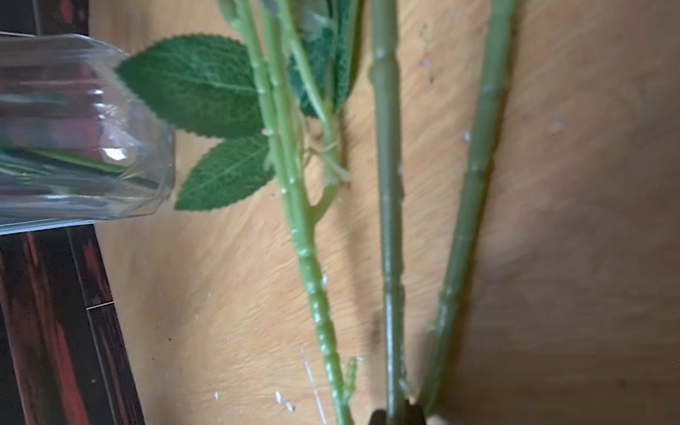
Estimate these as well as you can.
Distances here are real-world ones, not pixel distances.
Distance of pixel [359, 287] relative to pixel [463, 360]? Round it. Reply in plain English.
The distance separating pixel [463, 360] and pixel [359, 287] is roughly 4 centimetres.
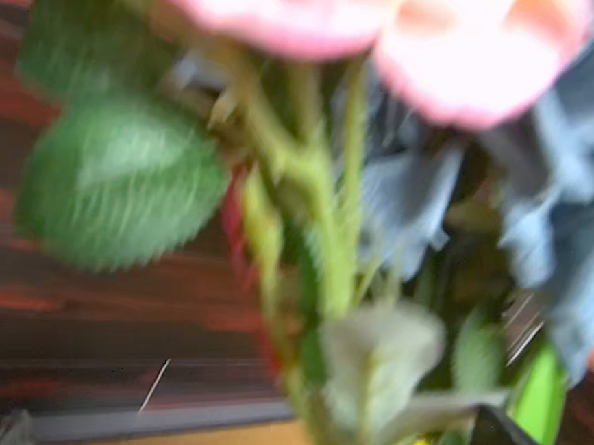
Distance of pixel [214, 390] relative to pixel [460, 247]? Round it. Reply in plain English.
The distance separating pixel [460, 247] and pixel [214, 390] is roughly 34 centimetres.
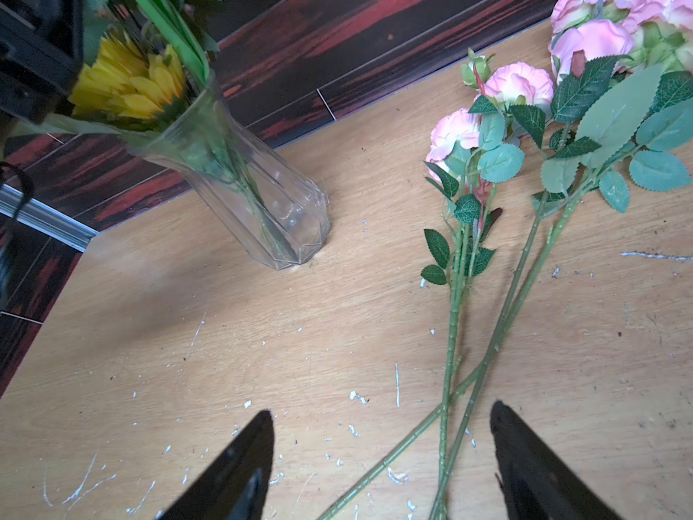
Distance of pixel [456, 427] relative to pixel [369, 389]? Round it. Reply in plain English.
The distance separating pixel [369, 389] and pixel [456, 427] is roughly 8 centimetres.
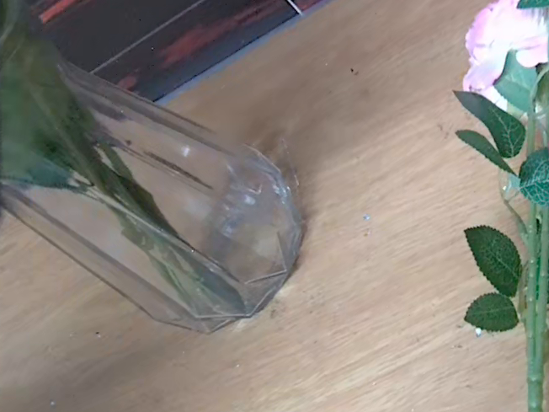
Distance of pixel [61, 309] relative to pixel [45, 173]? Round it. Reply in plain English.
The distance separating pixel [45, 173] and pixel [61, 309] is roughly 25 centimetres.
